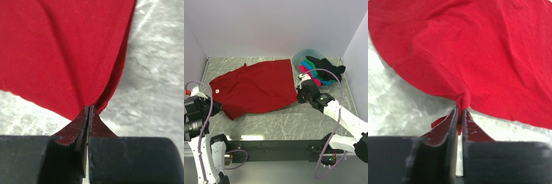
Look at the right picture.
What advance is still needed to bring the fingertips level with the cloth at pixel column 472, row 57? about 244 mm
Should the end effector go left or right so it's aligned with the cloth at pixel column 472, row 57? right
